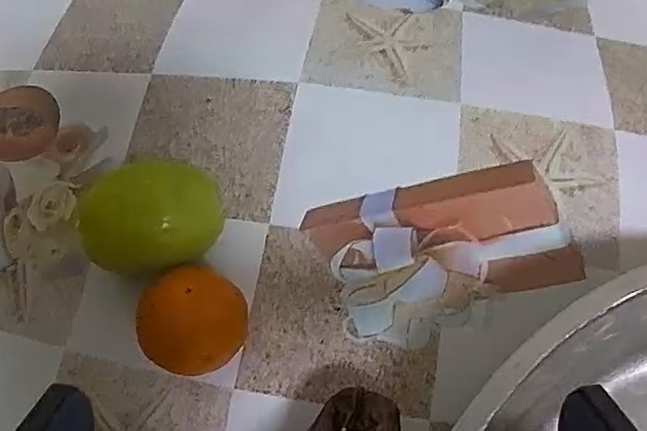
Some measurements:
For someone facing the lens head-on, which arm, right or left, could reach the small orange at pixel (191, 314) without crossing their body?
right

Sliding the green apple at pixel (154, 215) straight sideways out of the frame, which way is the shorter trip, right or left?
left

If the photo were a map with north at the top, would the green apple be north of the small orange at pixel (191, 314)?
yes

